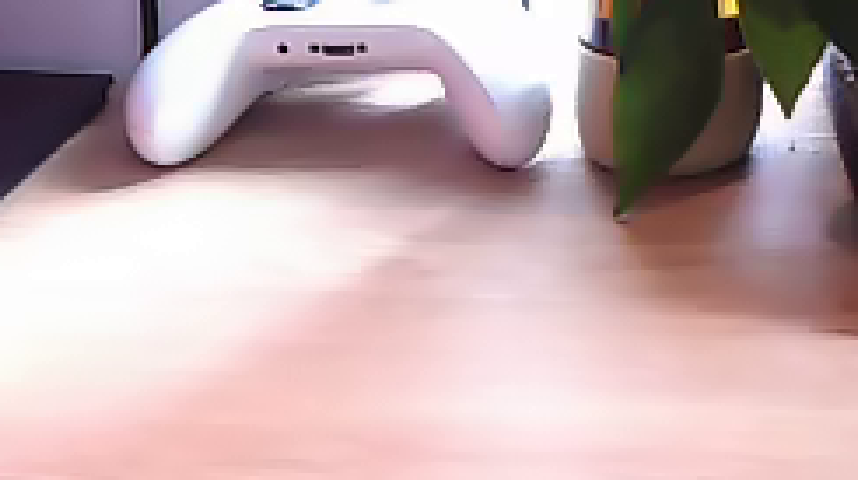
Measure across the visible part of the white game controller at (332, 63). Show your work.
Actual size ≈ 14.4 cm
Edge pixels: (145, 62), (534, 66)
Size in the image = √((534 - 145)² + (66 - 62)²) = 389 px
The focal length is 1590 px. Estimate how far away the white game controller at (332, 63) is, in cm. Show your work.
Depth = focal length × actual size / size in the image = 1590 × 14.4 / 389 = 58.9 cm
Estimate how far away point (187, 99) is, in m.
0.590
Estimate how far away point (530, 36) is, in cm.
57.6
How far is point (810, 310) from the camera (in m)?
0.471
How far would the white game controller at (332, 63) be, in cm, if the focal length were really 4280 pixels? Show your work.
Depth = focal length × actual size / size in the image = 4280 × 14.4 / 389 = 158.4 cm
